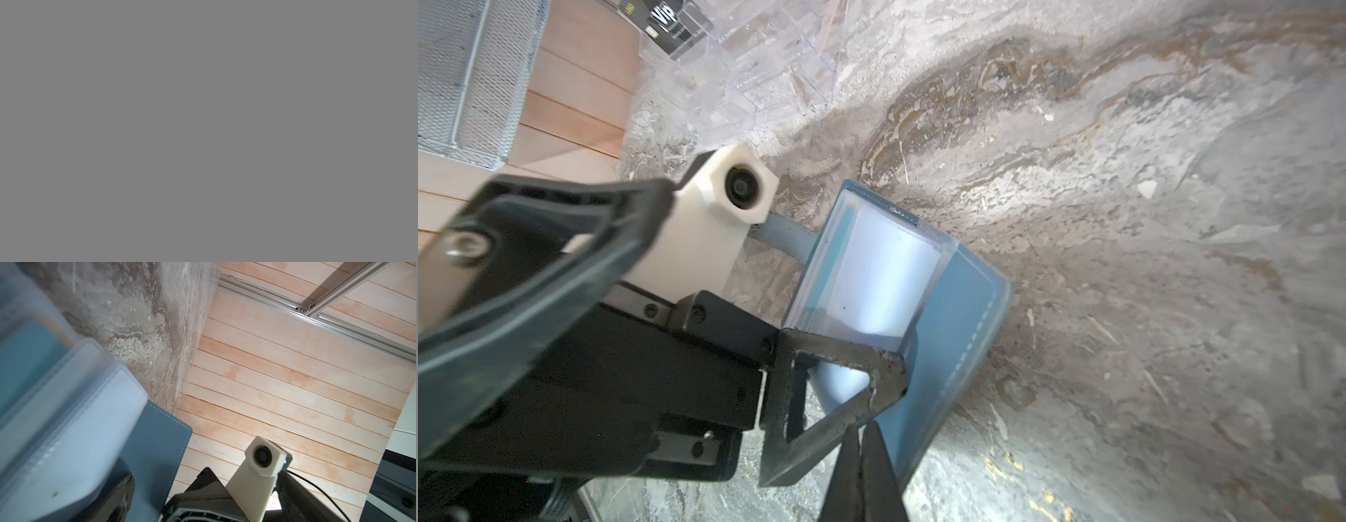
Is the holder near (x=158, y=448) left or right of the gripper, and by how much?
A. left by 1.4 inches B. right by 1.4 inches
-> A. left by 1.4 inches
Robot, how far forward along the gripper's axis is the holder near (x=158, y=448) from your fingertips?
A. 9.0 inches B. 0.9 inches C. 2.0 inches D. 4.2 inches
-> B. 0.9 inches
